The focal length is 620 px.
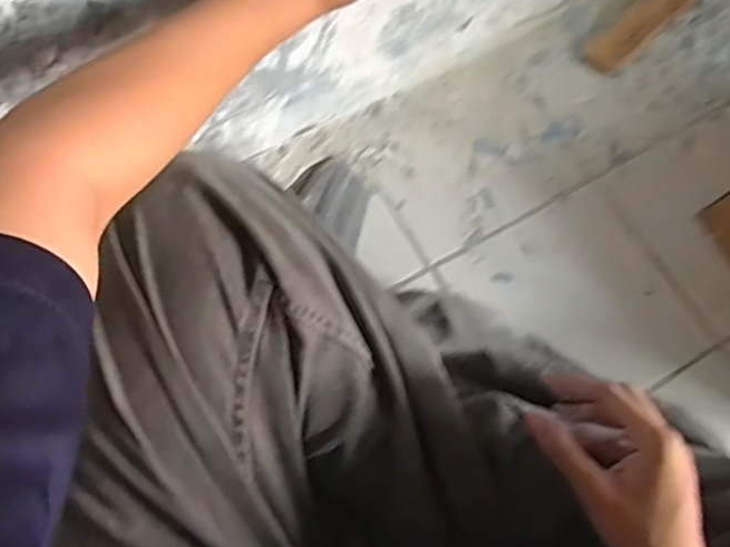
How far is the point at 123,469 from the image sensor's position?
0.380 metres

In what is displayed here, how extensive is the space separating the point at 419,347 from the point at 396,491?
101 millimetres

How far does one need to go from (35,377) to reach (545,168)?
0.576m

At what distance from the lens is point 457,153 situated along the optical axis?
0.662 meters

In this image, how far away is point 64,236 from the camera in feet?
0.772

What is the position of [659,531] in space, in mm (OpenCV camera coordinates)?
(159, 140, 347)

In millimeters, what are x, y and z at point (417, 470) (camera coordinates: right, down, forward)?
(36, 136, 436)

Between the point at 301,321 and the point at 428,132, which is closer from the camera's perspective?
the point at 301,321

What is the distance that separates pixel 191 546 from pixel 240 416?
0.080 metres

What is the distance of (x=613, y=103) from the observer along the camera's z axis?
0.688 meters

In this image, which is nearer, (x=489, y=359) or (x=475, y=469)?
(x=475, y=469)

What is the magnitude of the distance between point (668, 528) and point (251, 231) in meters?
0.294

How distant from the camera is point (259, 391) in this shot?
40.2cm

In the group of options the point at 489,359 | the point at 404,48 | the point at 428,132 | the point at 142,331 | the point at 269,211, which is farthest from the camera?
the point at 428,132

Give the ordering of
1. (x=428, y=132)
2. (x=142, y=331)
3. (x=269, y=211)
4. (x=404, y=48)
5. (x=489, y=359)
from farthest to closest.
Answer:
(x=428, y=132) → (x=404, y=48) → (x=489, y=359) → (x=269, y=211) → (x=142, y=331)

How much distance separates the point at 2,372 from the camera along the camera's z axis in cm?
16.6

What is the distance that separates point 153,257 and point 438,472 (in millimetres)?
243

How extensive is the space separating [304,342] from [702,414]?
412 millimetres

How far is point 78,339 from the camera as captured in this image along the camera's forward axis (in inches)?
8.10

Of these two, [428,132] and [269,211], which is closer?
[269,211]

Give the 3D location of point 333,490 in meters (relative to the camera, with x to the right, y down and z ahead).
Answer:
(-0.022, 0.150, 0.437)

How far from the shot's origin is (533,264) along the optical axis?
62.9cm

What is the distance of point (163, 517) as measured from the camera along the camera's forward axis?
37.8cm
